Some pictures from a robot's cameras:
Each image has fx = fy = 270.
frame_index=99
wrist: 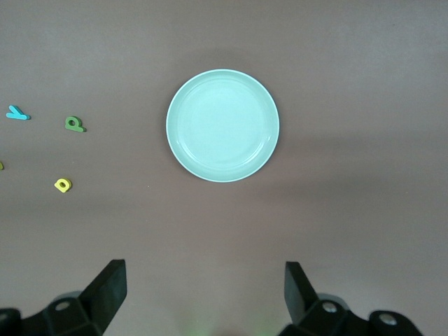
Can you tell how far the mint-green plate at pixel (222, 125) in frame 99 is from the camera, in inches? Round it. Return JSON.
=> {"estimate_in": 19}
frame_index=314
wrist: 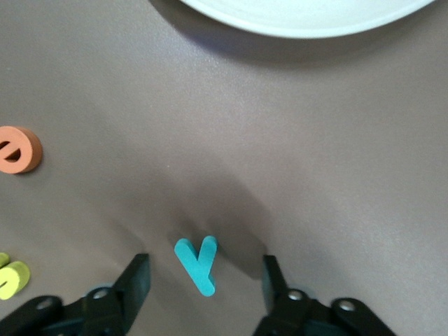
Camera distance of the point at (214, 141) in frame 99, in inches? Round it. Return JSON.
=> {"estimate_in": 20}
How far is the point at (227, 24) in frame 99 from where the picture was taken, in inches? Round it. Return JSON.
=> {"estimate_in": 18}
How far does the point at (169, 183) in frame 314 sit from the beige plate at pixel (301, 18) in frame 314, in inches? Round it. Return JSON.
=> {"estimate_in": 4}
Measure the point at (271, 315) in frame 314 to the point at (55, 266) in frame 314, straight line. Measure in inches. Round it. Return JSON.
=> {"estimate_in": 5}
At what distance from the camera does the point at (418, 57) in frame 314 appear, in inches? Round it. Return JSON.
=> {"estimate_in": 6}
